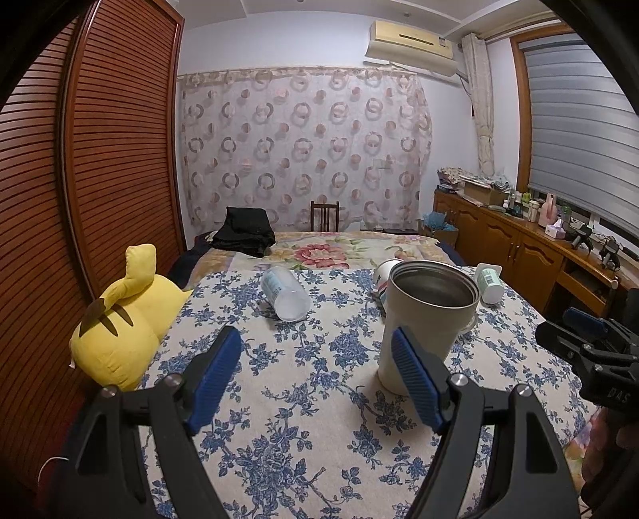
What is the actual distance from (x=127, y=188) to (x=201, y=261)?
1.566 feet

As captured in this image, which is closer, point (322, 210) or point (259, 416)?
point (259, 416)

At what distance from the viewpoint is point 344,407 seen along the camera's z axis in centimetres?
22.7

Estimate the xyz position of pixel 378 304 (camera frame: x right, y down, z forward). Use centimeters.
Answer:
(10.2, 6.6, 40.2)

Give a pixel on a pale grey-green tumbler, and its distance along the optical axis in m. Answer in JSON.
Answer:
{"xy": [423, 319], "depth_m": 0.180}

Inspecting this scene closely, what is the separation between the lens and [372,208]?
7.151 feet

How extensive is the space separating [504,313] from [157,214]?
129.7 cm

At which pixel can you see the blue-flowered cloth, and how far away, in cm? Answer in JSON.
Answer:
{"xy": [312, 399], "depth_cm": 23.7}

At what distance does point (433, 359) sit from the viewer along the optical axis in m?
0.08

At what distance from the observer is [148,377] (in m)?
0.23

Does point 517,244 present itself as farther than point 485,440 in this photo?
Yes

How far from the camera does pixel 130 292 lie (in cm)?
49.5

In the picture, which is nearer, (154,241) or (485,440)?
(485,440)

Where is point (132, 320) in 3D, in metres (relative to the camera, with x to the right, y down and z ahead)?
(-0.463, 0.137, 0.473)

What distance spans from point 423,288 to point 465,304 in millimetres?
51

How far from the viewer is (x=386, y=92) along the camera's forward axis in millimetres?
1715

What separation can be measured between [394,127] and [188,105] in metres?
1.86

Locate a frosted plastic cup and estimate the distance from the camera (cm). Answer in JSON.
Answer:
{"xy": [286, 293], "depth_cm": 34.6}

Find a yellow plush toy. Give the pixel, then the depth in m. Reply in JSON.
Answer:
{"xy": [123, 323], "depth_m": 0.444}

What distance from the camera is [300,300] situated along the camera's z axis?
356mm

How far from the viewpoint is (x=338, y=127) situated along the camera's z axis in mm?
1859
